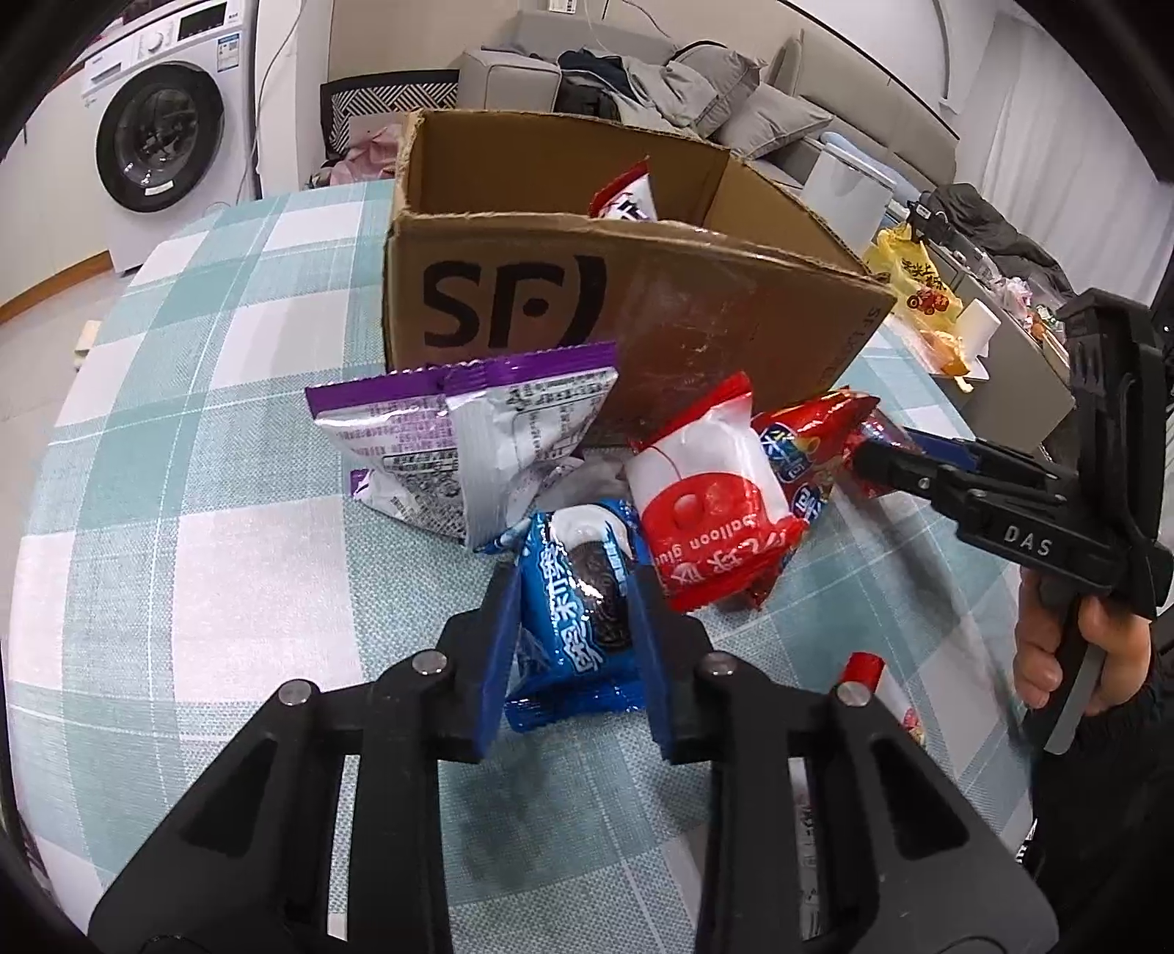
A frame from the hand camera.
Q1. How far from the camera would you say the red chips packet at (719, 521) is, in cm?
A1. About 15 centimetres.

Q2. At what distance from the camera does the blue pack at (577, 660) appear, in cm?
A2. It's about 12 centimetres away.

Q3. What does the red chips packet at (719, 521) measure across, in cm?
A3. The red chips packet at (719, 521): about 5 centimetres.

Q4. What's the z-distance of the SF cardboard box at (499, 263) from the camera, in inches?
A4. The depth is 5 inches.

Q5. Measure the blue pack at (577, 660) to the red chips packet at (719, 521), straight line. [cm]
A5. Roughly 7 centimetres.

